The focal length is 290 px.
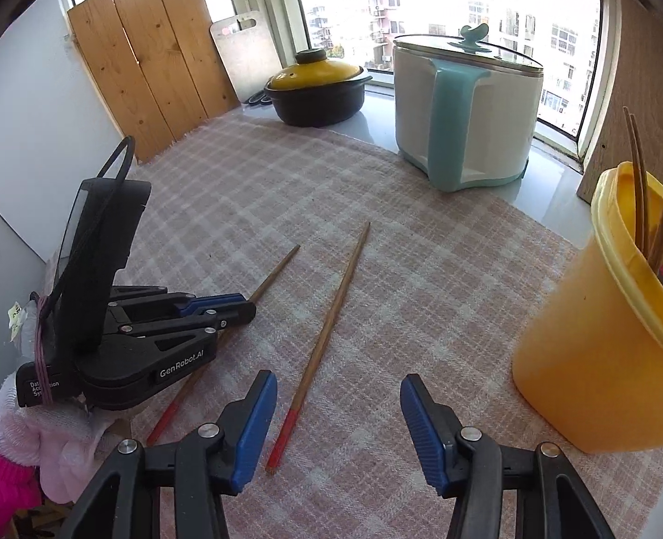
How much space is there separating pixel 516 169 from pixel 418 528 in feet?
1.143

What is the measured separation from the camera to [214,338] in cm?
15.3

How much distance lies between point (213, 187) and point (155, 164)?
0.248m

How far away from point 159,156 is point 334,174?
42.8 cm

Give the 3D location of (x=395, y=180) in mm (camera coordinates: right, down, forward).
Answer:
(69, -99, 300)

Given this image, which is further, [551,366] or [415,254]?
[415,254]

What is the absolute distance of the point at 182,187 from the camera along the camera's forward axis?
1.242 ft

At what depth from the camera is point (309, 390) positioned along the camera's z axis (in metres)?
0.183

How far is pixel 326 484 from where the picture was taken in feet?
0.467

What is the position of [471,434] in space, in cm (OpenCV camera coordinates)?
(4.3, 4.9, 6.9)

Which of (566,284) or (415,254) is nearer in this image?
(566,284)

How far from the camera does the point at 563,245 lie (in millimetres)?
220

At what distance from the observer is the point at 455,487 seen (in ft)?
0.181

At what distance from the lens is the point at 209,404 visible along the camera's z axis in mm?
185

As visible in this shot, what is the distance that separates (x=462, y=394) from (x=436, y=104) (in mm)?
218

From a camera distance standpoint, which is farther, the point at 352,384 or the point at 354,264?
the point at 354,264

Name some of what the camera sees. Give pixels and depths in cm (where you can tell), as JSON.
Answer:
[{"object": "yellow lid", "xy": [313, 75], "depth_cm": 35.2}, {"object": "pale glove", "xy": [30, 425]}, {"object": "yellow utensil tub", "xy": [611, 351]}]

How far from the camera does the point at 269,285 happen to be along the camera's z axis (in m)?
0.241
